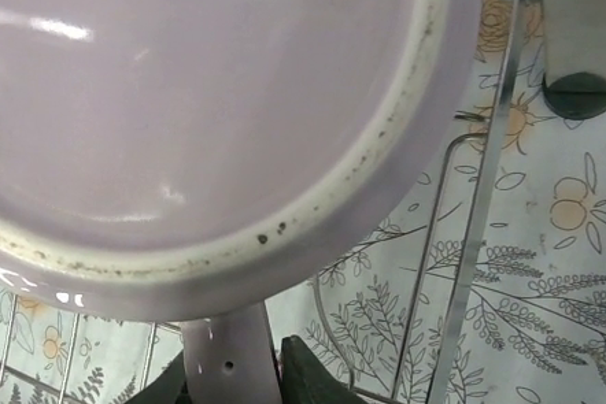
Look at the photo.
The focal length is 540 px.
> Hey, is the handle within 6 cm of your fingertips right now? (yes/no)
Yes.
